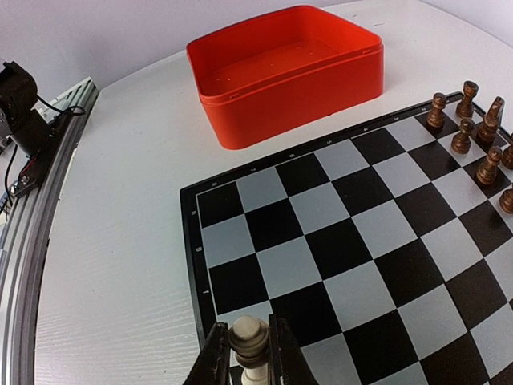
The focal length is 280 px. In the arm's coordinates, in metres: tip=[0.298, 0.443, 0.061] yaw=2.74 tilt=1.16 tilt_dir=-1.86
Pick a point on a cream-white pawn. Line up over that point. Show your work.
Cream-white pawn: at (248, 338)
Going straight down, the gripper lands at: (248, 333)
Error right in the picture ≈ 0.002 m
Error up in the picture ≈ -0.003 m
Picture right, in the arm's axes = (cos(yaw), sin(yaw)) = (cos(2.74), sin(2.74)) = (-0.920, 0.391)
Picture up, in the arm's axes = (-sin(yaw), cos(yaw)) = (-0.391, -0.920)
Move = error right * picture right + error up * picture up = 0.002 * (-0.920, 0.391) + (-0.003) * (-0.391, -0.920) = (-0.001, 0.004) m
Goal = tip + move = (0.298, 0.443) + (-0.001, 0.004) = (0.297, 0.447) m
Length of the move = sqrt((-0.001)^2 + 0.004^2) = 0.004 m
Lined up already (within 0.02 m)? 0.004 < 0.02, so yes
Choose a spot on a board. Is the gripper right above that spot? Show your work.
Board: at (353, 233)
Going straight down, the gripper lands at: (248, 333)
Error right in the picture ≈ 0.053 m
Error up in the picture ≈ 0.060 m
Picture right, in the arm's axes = (cos(yaw), sin(yaw)) = (cos(2.74), sin(2.74)) = (-0.920, 0.391)
Picture up, in the arm's axes = (-sin(yaw), cos(yaw)) = (-0.391, -0.920)
Move = error right * picture right + error up * picture up = 0.053 * (-0.920, 0.391) + 0.060 * (-0.391, -0.920) = (-0.072, -0.034) m
Goal = tip + move = (0.298, 0.443) + (-0.072, -0.034) = (0.226, 0.409) m
Length of the move = sqrt((-0.072)^2 + (-0.034)^2) = 0.080 m
Lined up (within 0.02 m)? 0.080 >= 0.02, so no
